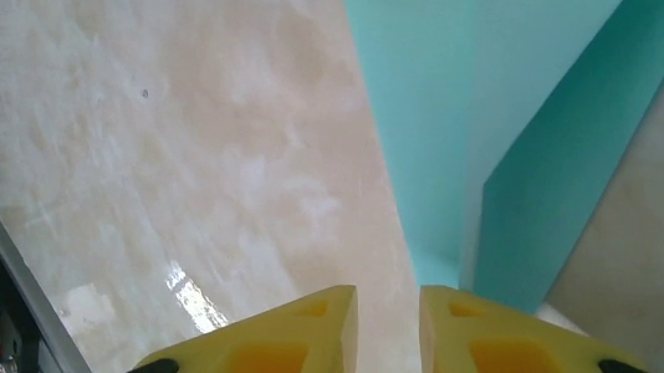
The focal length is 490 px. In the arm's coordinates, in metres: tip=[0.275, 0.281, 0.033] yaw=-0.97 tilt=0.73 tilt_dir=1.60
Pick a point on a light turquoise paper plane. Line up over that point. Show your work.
Light turquoise paper plane: at (474, 13)
Going straight down, the gripper lands at: (448, 272)
Error right in the picture ≈ 0.008 m
Error up in the picture ≈ 0.058 m
Picture right, in the arm's axes = (cos(yaw), sin(yaw)) = (cos(-0.97), sin(-0.97)) = (0.565, -0.825)
Picture up, in the arm's axes = (-sin(yaw), cos(yaw)) = (0.825, 0.565)
Move = error right × picture right + error up × picture up = 0.008 × (0.565, -0.825) + 0.058 × (0.825, 0.565) = (0.052, 0.026) m
Goal = tip + move = (0.275, 0.281) + (0.052, 0.026) = (0.327, 0.307) m
Length of the move = √(0.052² + 0.026²) = 0.058 m
Lined up before moving (within 0.02 m)? 0.058 ≥ 0.02, so no
